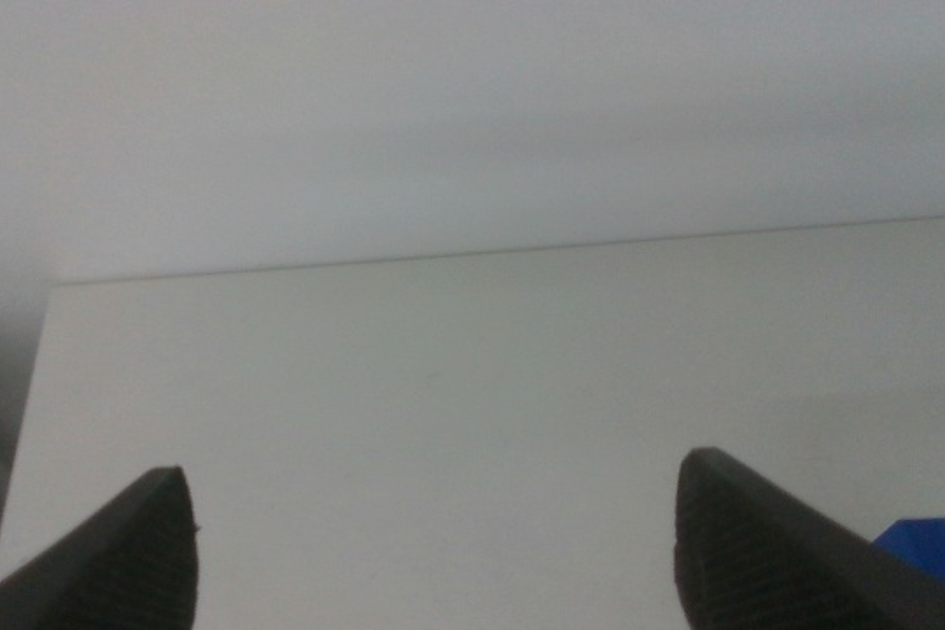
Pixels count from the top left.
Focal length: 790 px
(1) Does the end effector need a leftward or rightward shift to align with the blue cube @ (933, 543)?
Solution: right
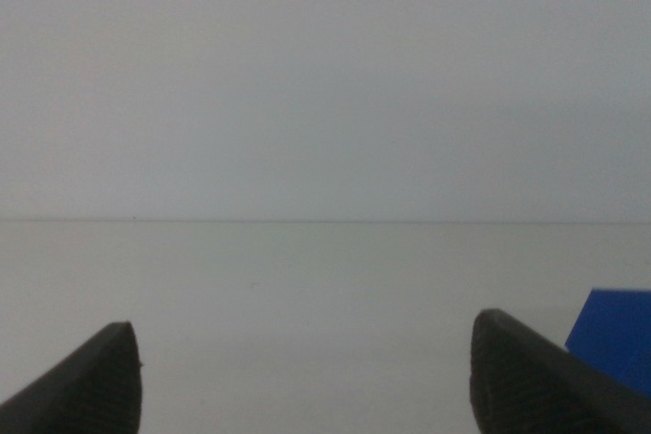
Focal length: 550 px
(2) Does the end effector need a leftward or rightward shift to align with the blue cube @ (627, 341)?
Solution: right
